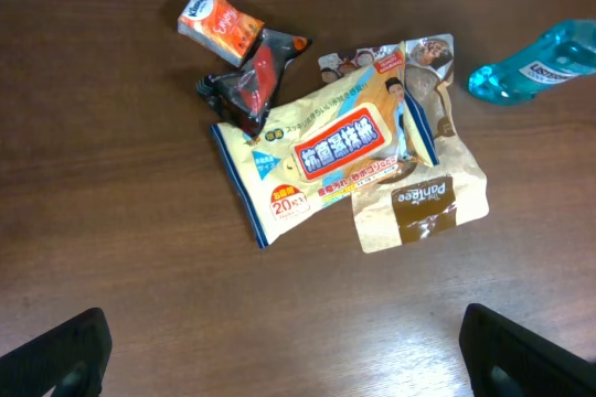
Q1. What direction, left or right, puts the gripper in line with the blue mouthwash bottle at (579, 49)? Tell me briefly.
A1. right

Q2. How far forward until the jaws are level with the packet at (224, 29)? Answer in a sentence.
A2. That'd be 32.6 centimetres.

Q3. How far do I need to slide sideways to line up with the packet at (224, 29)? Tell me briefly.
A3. 6.3 centimetres to the left or so.

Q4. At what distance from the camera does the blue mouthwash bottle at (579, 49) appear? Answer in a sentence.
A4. It's roughly 32.8 centimetres from the lens.

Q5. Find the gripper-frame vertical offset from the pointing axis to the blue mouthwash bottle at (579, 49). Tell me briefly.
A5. Should be 5.2 centimetres up.

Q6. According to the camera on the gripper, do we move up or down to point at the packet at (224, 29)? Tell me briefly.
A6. Up, in the image.

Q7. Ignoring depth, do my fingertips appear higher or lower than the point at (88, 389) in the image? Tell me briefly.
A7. The fingertips are higher in the image.

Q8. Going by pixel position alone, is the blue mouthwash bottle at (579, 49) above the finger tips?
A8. Yes.

